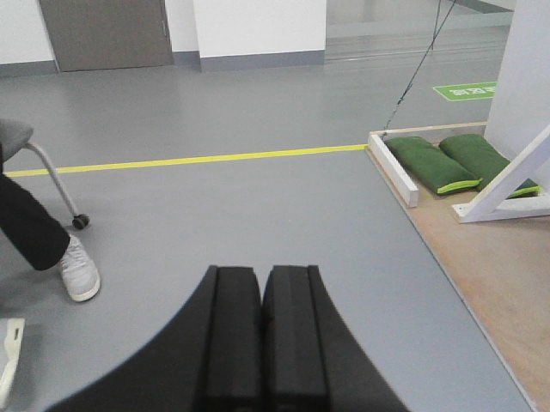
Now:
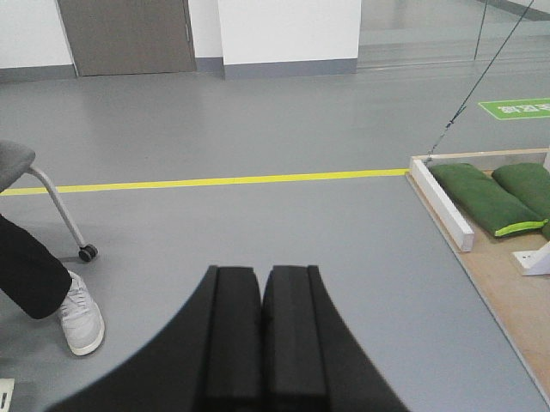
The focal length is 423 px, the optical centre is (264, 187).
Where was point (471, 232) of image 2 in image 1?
[416, 189]
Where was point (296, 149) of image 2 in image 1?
[269, 131]
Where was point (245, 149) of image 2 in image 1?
[221, 132]
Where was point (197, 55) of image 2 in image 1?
[174, 49]
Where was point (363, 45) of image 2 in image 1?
[329, 38]
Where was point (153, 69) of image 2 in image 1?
[132, 64]
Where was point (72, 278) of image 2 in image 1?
[70, 237]
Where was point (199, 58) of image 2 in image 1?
[176, 52]
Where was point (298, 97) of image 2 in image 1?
[270, 86]
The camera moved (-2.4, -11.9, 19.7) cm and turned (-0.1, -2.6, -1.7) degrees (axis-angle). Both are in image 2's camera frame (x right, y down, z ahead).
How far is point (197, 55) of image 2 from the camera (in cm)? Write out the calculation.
Match in image 1: (174, 49)
Lens distortion: small
With the camera's turn undone = (174, 49) rotated by (0.1, 2.6, 1.7) degrees = (198, 47)
Disparity in y = 47 - 55 = -8 px, too small to triangulate
Depth ≈ 321.9 cm
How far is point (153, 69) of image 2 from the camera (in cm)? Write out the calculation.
Match in image 1: (132, 64)
Lens distortion: small
With the camera's turn undone = (132, 64) rotated by (0.1, 2.6, 1.7) degrees = (156, 61)
Disparity in y = 61 - 69 = -8 px, too small to triangulate
Depth ≈ 327.4 cm
